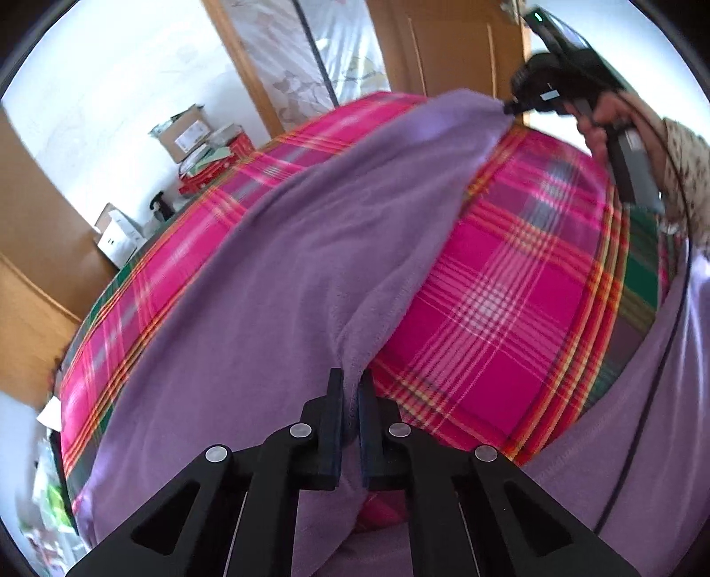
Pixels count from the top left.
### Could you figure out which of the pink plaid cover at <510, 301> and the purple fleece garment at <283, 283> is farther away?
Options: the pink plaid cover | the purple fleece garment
the purple fleece garment

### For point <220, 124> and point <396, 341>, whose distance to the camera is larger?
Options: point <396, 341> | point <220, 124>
point <220, 124>

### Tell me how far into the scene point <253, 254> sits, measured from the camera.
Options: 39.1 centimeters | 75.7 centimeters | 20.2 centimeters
20.2 centimeters

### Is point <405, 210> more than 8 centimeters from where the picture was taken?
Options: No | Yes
Yes

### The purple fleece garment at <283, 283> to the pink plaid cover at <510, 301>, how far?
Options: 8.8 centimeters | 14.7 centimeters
14.7 centimeters

